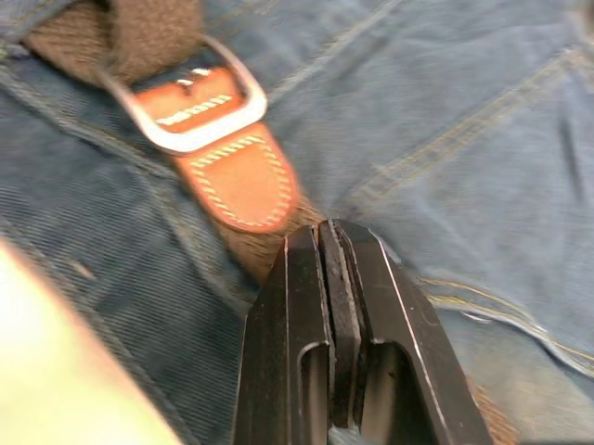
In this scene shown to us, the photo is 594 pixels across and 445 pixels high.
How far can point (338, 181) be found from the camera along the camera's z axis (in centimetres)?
12.6

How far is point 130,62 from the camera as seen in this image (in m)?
0.105

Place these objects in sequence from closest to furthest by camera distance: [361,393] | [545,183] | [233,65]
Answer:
[361,393]
[233,65]
[545,183]

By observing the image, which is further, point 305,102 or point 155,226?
point 305,102

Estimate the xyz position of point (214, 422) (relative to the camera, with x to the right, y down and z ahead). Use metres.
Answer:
(-0.022, 0.052, 0.094)

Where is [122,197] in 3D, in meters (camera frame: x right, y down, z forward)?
(-0.051, -0.007, 0.105)

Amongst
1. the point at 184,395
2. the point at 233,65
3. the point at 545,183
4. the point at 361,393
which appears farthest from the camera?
the point at 545,183

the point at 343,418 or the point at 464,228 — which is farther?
the point at 464,228

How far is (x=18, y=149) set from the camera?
4.03 inches

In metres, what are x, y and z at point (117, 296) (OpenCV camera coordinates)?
(-0.049, 0.020, 0.097)

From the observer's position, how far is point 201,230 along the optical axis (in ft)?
0.342

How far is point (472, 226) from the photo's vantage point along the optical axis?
14.4 centimetres

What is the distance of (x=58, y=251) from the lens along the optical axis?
3.81 inches

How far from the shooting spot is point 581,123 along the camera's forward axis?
20.0cm

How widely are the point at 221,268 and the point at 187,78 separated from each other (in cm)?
6.1

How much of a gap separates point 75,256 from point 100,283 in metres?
0.010

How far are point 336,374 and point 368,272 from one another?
1.9cm

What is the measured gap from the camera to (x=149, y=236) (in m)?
0.103

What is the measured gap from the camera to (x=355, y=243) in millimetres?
77

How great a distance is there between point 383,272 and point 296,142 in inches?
2.78

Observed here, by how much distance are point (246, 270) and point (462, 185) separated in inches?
3.83

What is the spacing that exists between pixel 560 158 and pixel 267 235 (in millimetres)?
169

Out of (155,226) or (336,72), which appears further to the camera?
(336,72)
